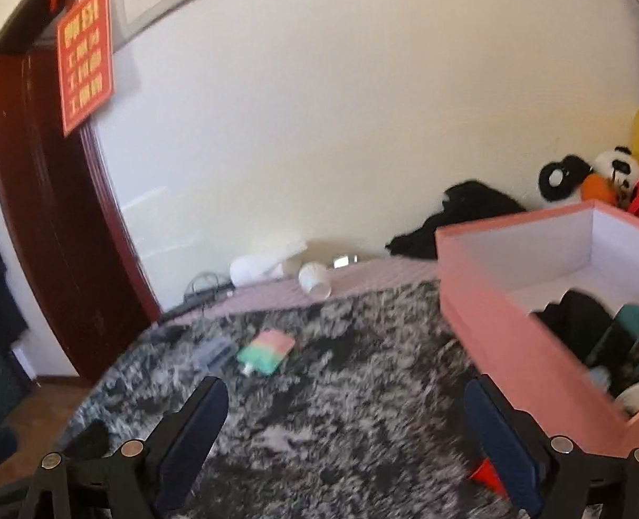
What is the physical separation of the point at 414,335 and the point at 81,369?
76.16 inches

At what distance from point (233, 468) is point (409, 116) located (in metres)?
0.722

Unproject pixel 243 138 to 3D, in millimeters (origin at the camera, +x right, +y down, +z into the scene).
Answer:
(-191, -303, 754)

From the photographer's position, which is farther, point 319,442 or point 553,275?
point 553,275

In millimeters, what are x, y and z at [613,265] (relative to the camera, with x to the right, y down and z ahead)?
(472, -6, 363)

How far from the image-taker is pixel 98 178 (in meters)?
0.888

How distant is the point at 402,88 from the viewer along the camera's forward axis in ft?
2.086

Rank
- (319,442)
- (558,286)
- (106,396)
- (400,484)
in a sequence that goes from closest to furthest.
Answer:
(400,484), (319,442), (558,286), (106,396)

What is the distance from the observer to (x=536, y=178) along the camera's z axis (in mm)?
633

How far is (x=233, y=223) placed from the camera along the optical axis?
84.4 cm

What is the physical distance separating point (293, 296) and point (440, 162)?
44.3cm

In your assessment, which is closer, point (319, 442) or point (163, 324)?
point (319, 442)

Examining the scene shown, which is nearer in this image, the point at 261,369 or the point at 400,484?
the point at 400,484

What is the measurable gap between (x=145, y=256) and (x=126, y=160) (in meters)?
0.320

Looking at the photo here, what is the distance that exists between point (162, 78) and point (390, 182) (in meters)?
0.690

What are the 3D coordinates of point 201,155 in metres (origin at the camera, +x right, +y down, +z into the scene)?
(-0.316, -0.281, 0.792)

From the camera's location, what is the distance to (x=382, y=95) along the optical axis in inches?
25.65

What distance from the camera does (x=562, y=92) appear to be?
53.5 cm

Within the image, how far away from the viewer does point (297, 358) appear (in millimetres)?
456

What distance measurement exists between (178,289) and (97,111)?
0.676 metres

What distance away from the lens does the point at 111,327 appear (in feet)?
5.489

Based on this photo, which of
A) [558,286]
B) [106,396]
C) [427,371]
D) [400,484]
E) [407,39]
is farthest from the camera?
[407,39]

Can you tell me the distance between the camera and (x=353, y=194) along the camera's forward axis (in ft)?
2.473
